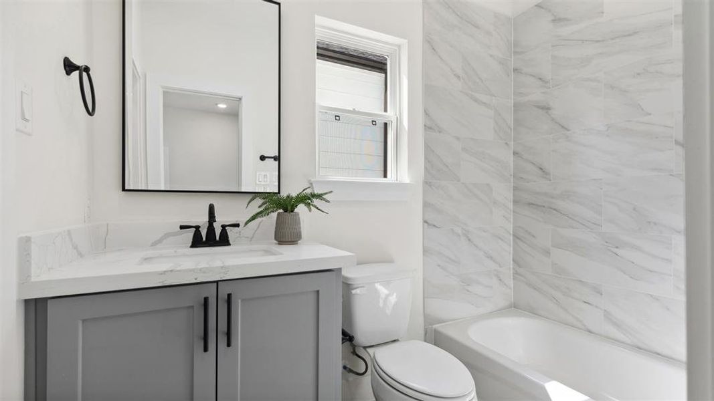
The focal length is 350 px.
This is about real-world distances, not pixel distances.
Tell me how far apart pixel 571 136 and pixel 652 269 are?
83cm

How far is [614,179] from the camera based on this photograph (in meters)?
1.93

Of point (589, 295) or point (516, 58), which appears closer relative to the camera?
point (589, 295)

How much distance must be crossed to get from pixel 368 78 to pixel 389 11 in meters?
0.39

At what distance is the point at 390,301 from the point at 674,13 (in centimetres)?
196

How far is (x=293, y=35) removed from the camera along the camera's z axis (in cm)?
178

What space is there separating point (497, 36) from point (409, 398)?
91.0 inches

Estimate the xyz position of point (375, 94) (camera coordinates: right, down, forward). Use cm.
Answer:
(11, -65, 218)

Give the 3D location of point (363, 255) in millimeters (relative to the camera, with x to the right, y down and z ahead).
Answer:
(33, 301, 1931)

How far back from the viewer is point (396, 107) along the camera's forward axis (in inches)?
84.5

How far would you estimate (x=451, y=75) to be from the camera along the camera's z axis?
7.33ft

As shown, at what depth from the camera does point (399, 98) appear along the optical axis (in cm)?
213

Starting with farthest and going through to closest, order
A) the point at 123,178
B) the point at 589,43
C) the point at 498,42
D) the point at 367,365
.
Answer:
the point at 498,42, the point at 589,43, the point at 367,365, the point at 123,178

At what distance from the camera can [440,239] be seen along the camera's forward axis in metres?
2.18

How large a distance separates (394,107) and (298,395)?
1616mm

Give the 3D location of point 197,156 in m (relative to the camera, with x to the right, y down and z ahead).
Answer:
(-0.71, -0.19, 1.58)

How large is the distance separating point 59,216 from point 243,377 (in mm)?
746

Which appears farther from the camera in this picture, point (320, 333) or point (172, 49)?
point (172, 49)

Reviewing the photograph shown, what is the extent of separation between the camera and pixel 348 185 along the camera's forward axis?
188cm

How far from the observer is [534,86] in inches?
92.7

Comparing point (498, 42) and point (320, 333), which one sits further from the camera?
point (498, 42)

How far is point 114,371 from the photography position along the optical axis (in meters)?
0.95

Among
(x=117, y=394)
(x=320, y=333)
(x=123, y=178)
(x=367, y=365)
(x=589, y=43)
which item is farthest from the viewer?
(x=589, y=43)
